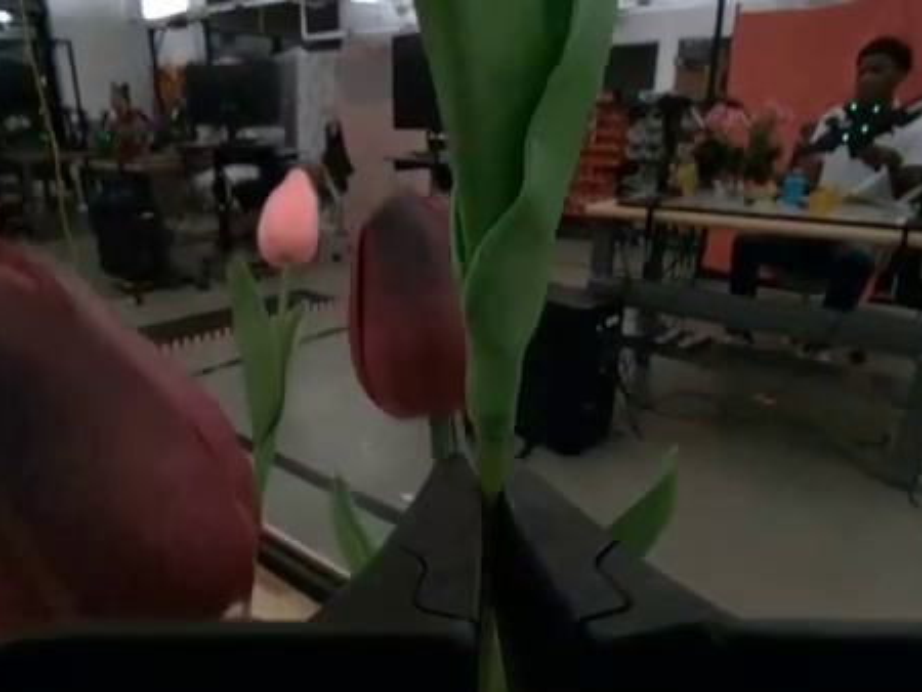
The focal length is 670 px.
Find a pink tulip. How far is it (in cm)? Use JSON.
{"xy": [289, 213], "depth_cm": 32.4}
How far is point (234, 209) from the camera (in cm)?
490.3
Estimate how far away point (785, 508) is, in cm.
213.0
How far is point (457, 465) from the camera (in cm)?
10.0
